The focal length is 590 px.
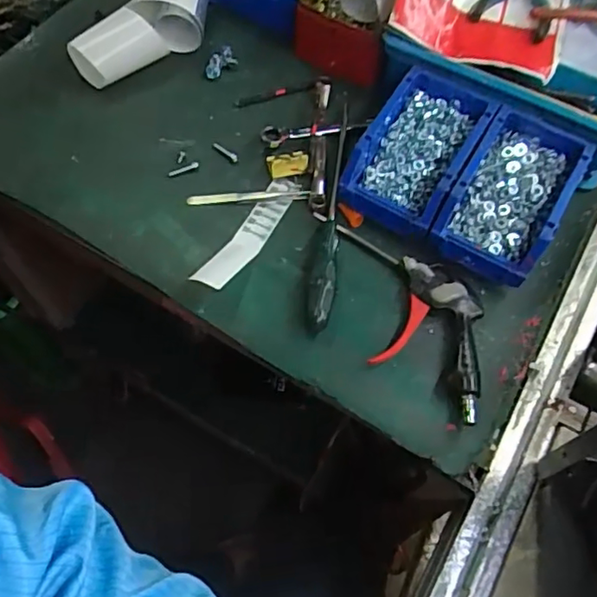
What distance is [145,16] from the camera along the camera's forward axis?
689 mm

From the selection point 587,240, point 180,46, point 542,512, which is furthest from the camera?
point 180,46

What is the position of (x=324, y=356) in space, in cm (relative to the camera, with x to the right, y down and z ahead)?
(2.3, 5.3, 54.7)

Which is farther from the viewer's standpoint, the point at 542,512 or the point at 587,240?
the point at 587,240

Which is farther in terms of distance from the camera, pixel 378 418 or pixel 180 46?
pixel 180 46

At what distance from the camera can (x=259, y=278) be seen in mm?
587

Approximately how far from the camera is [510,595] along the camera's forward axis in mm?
481

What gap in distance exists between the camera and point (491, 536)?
0.505m

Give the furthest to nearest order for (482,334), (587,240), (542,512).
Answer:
(587,240), (482,334), (542,512)

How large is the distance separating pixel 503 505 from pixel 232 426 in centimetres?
57.3

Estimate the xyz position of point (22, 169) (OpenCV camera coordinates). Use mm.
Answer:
(-299, -140, 645)

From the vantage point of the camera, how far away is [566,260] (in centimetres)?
61.0

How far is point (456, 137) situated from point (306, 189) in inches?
6.60

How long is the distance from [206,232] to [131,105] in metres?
0.200

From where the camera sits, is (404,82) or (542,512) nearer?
(542,512)

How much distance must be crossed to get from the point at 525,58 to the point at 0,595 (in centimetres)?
69.4

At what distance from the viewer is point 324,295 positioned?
1.802 feet

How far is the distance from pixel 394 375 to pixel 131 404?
65.2cm

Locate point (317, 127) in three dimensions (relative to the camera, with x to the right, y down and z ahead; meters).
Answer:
(0.022, -0.191, 0.665)

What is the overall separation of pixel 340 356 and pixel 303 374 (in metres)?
0.039

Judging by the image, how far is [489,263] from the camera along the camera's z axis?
57.4 centimetres

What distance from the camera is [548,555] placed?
1.613 feet

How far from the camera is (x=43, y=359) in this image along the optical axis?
3.501 ft
